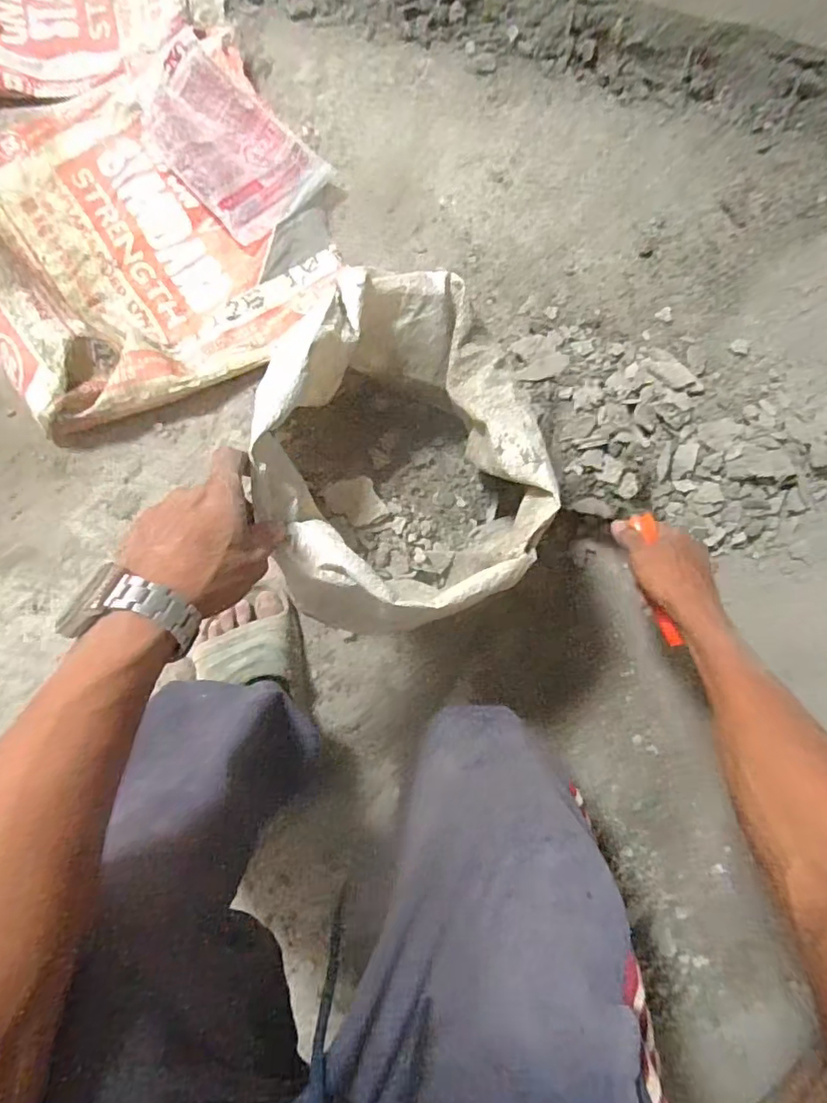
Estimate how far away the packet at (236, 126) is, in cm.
73.0
